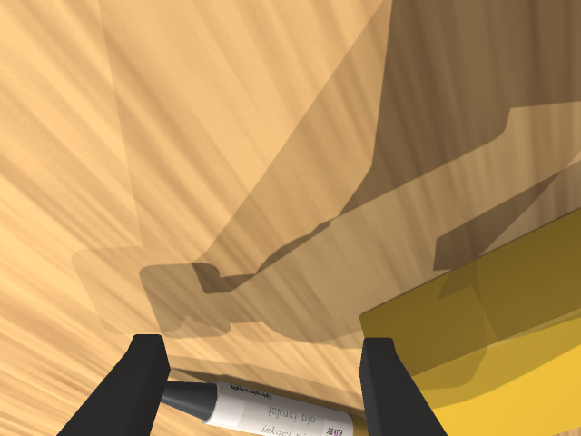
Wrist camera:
Does the box at pixel (497,337) appear deeper in the image than the marker at pixel (259,411)? Answer yes or no.
Answer: no
Give the depth of the surface at (578,126) relative to the camera. No need to be exact.
Answer: 11 cm
how far is the surface at (578,126) from the marker at pixel (259,411) in real life
No need to be exact.
Answer: 16 cm
Which is closer to the camera if you compare the surface at (201,57) and the surface at (289,424)?
Answer: the surface at (201,57)
What depth would a depth sensor at the camera report for the surface at (227,125)? No need to be exact.
Answer: 10 cm
Depth of the surface at (320,39) from the viewer? No need to be exact.
Answer: 9 cm
